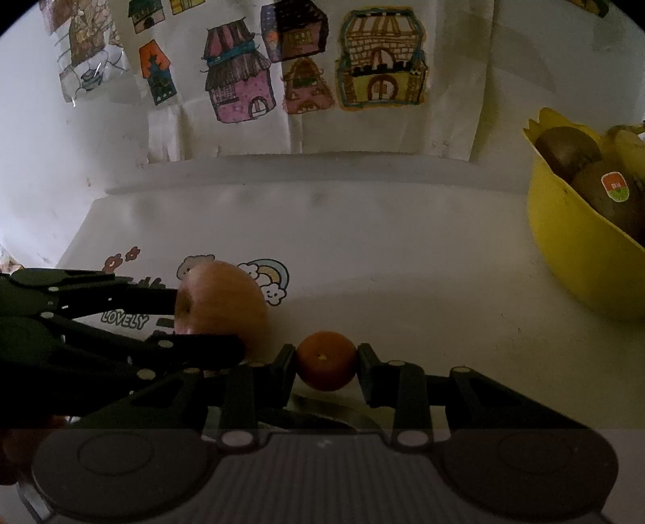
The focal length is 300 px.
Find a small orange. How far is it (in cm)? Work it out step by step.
Location: (325, 357)
Endpoints: (326, 331), (326, 391)
Size in pixels = 391 - 331 = 60 px
True size ≈ 2.7 cm
Depth = focal length · true size / size in pixels = 300 · 2.7 / 60 = 13.5 cm
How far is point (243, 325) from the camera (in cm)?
15.6
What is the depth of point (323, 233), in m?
0.260
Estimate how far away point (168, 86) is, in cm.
24.6
